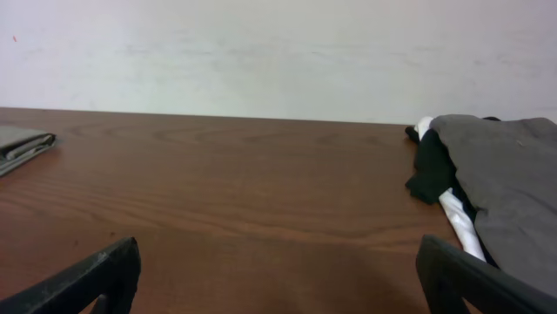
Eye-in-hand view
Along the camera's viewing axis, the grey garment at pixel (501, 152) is 0.381 m out.
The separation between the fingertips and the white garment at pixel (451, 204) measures 0.337 m.
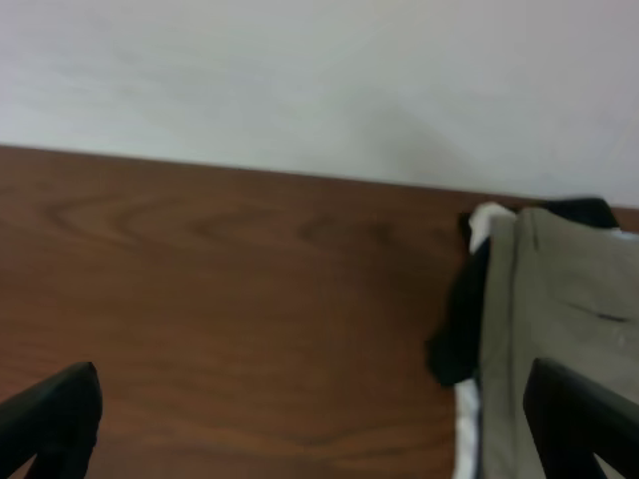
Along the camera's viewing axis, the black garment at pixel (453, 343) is 0.449 m out.
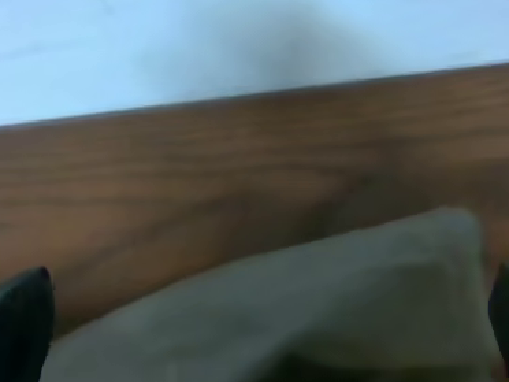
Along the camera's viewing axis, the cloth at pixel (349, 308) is 0.189 m out.
